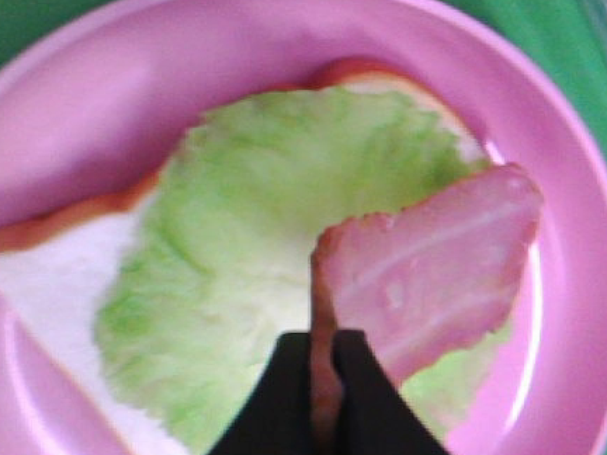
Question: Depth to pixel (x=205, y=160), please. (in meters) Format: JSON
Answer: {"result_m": 0.171}

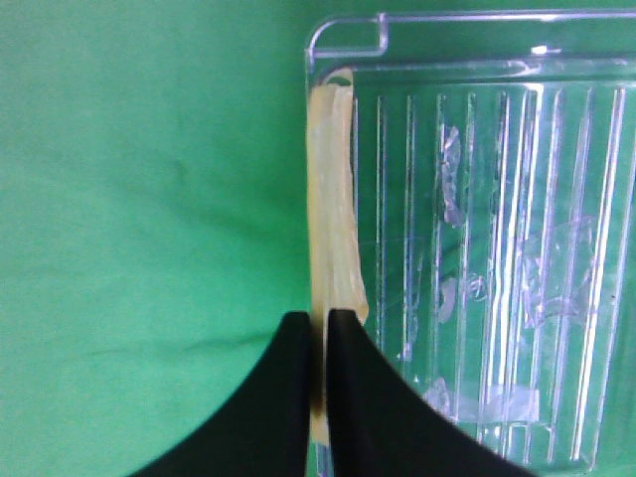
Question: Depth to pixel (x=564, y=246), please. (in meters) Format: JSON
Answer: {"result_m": 0.196}

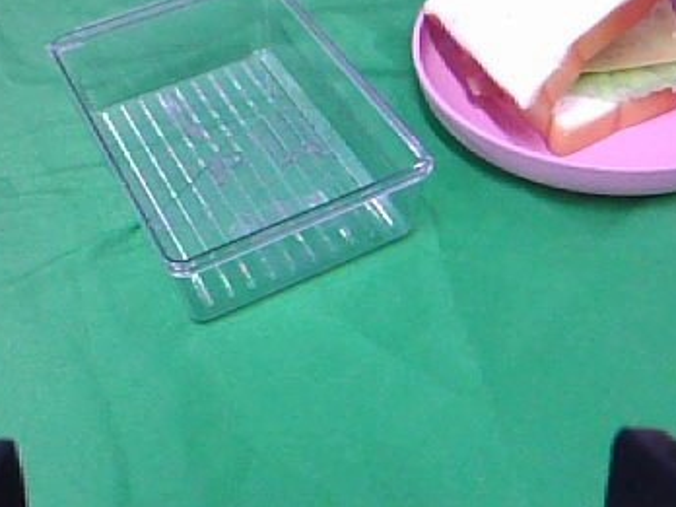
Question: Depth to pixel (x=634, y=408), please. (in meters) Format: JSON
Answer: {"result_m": 0.409}

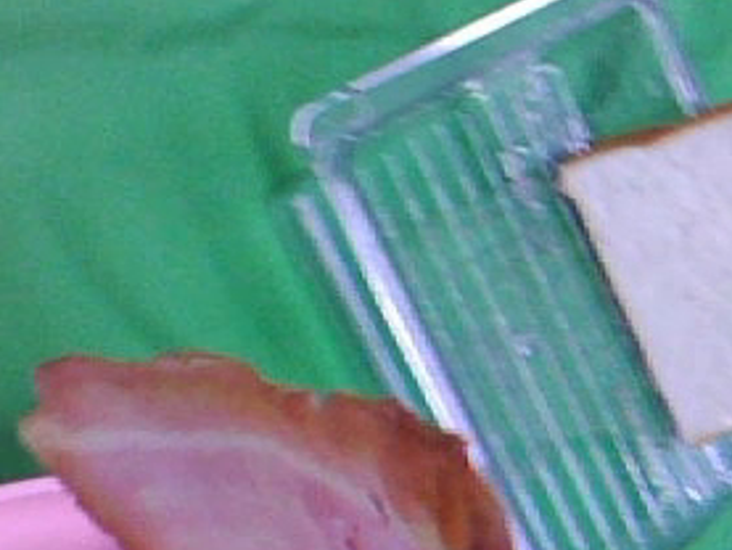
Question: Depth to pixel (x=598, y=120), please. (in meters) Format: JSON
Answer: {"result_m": 0.443}

